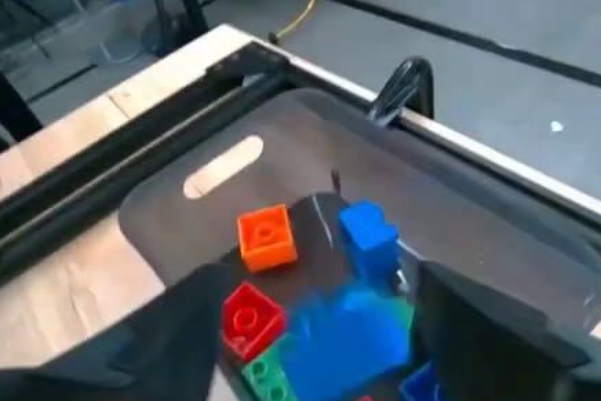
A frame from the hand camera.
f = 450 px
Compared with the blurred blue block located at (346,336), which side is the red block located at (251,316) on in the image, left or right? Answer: left
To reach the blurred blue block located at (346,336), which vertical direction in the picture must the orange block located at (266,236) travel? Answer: down
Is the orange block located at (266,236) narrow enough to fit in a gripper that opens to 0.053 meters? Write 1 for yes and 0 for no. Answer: 1
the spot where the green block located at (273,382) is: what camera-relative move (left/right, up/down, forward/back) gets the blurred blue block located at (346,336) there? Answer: left 0.034 meters, then down 0.019 meters, then back 0.007 meters
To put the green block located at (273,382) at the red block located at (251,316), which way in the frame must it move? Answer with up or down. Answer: up
